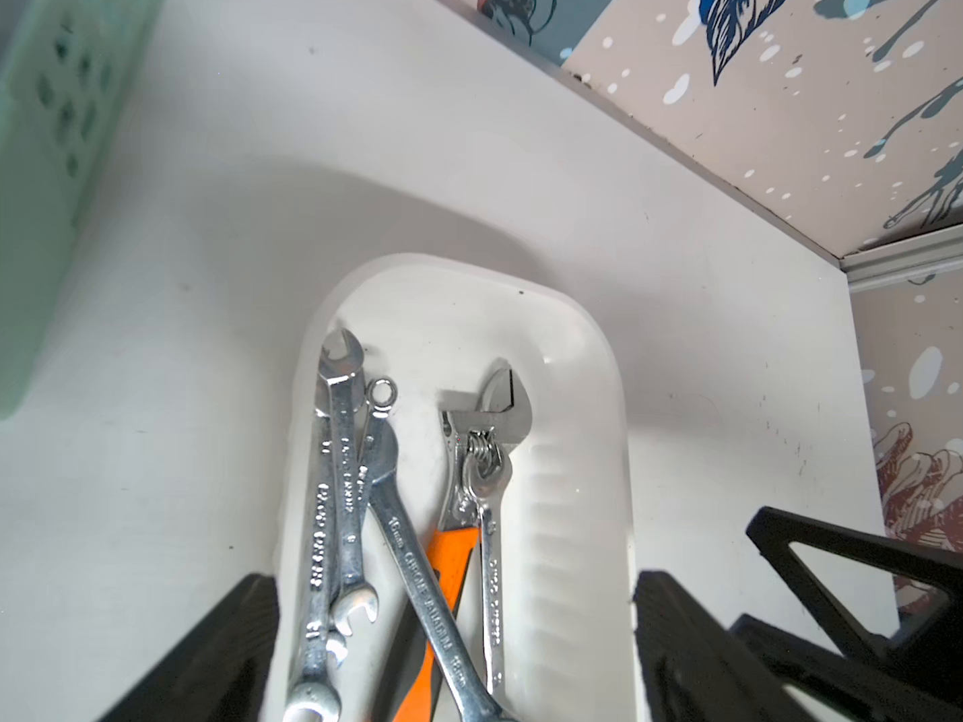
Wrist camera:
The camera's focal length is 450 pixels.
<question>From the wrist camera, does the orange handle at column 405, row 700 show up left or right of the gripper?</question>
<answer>Left.</answer>
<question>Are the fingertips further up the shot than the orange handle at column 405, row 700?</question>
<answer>Yes.</answer>
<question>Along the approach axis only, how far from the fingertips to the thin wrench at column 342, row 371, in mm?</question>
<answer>126 mm.</answer>
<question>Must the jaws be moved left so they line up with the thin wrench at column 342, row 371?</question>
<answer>Yes.</answer>
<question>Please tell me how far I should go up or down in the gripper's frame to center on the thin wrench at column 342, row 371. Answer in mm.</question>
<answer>Down: 27 mm.</answer>
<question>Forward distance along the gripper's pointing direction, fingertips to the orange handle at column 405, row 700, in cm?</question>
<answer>4.9 cm.</answer>
